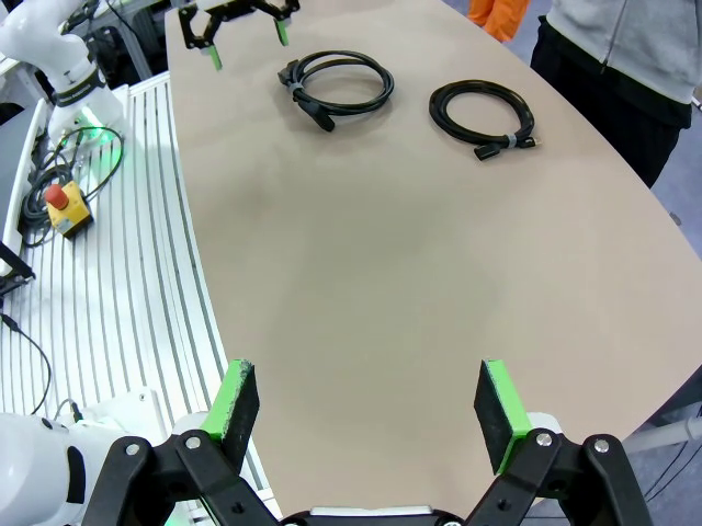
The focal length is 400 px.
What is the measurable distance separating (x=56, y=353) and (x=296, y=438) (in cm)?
48.9

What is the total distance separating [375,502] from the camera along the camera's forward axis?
30.1 cm

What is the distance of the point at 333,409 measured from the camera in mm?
343

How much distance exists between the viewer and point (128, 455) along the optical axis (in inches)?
3.52

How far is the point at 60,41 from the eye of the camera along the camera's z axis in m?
0.54

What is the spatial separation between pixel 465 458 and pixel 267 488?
0.799ft

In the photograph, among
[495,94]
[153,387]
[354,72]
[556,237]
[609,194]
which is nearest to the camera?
[556,237]

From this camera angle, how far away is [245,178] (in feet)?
1.57

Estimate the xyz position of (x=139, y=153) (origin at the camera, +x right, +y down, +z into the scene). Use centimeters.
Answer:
(-45.0, -24.8, 73.2)

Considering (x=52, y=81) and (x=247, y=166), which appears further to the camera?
(x=52, y=81)

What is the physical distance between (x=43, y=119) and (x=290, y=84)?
83.5 centimetres

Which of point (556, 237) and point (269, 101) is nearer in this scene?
point (556, 237)

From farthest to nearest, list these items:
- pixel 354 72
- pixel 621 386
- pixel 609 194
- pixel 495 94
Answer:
pixel 354 72 > pixel 495 94 > pixel 609 194 > pixel 621 386

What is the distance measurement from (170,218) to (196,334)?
0.762 feet

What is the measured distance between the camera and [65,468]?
266 millimetres

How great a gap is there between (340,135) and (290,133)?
0.07 metres

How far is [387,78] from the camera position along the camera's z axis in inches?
21.15

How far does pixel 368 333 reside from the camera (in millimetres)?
376

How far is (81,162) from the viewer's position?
29.19 inches

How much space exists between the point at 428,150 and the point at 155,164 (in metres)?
0.55

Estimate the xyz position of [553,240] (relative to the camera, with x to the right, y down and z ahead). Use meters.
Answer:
(0.233, -0.035, 0.417)

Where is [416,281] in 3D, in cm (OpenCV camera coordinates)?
(6.6, 1.1, 40.0)

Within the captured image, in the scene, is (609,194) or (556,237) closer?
(556,237)
